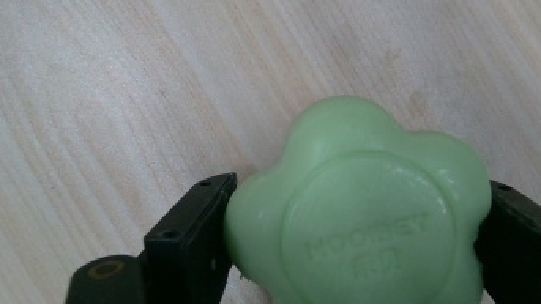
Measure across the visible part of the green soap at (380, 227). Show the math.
Real size: about 5.1 cm
Edge pixels: (226, 227), (477, 227)
Apparent size = 477 - 226 = 251 px
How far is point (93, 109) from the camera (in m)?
0.10
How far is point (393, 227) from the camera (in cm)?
6.2
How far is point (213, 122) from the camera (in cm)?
10.7
